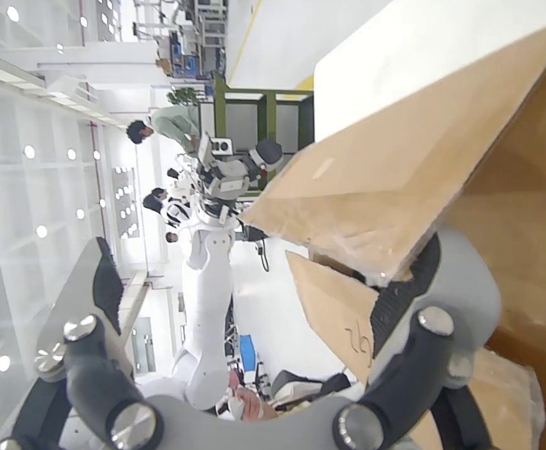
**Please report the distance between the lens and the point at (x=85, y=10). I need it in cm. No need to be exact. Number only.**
588

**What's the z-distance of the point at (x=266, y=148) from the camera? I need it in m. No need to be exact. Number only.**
0.50

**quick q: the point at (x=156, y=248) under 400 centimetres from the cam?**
no

